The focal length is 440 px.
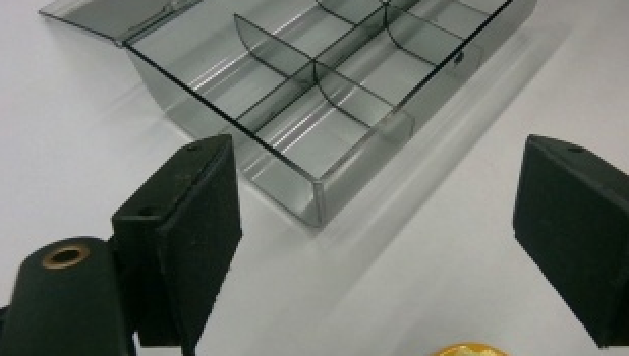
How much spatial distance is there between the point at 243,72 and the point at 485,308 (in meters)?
0.18

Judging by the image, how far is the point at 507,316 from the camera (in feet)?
0.55

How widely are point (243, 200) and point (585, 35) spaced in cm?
22.0

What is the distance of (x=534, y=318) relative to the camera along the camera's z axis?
0.17m

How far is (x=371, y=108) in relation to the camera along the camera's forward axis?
0.23 metres

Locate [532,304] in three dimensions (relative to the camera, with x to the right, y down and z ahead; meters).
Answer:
(0.086, 0.050, 0.168)

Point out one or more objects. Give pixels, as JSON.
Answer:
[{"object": "box", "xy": [342, 72]}]

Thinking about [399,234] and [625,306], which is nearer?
[625,306]

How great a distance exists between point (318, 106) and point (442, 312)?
0.12 meters

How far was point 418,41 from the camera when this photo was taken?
25.6cm

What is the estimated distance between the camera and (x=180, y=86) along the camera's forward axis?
189 mm

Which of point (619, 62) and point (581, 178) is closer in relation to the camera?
point (581, 178)

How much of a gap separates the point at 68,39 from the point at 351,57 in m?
0.18

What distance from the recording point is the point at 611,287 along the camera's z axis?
5.8 centimetres

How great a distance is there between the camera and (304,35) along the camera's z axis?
0.27m

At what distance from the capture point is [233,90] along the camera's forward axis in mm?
246

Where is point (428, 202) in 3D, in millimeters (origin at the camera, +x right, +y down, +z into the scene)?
(52, 11, 198)

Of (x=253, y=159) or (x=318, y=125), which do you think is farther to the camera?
(x=318, y=125)
